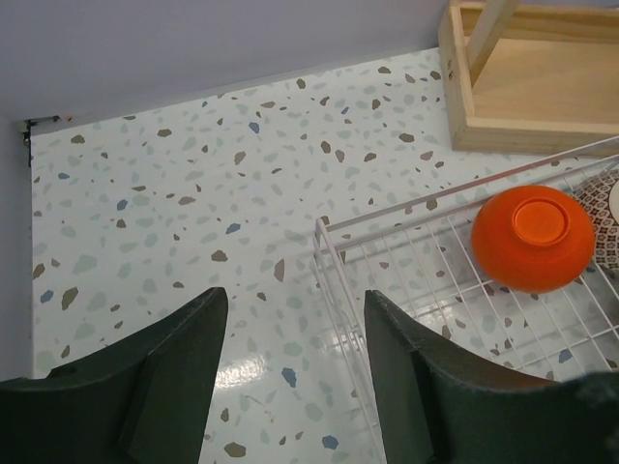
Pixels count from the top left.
<question>Can you tell me whether the spot at (x=374, y=345) or the dish rack near (x=387, y=253) is closer to the camera?</question>
<answer>The spot at (x=374, y=345).</answer>
<question>How far from the camera would you say the spot at (x=298, y=193) is in centimeters?</question>
<answer>48.0 cm.</answer>
<question>Assess if the spot at (x=541, y=101) is at a larger distance from the camera than the spot at (x=41, y=276). (Y/N)</question>
<answer>Y.</answer>
<question>please estimate depth for the spot at (x=100, y=236)
I need it in centimeters.</question>
<answer>45.1 cm.</answer>
<question>Where along the depth axis is the spot at (x=264, y=341), counting from the camera in centimeters?</question>
<answer>40.6 cm.</answer>
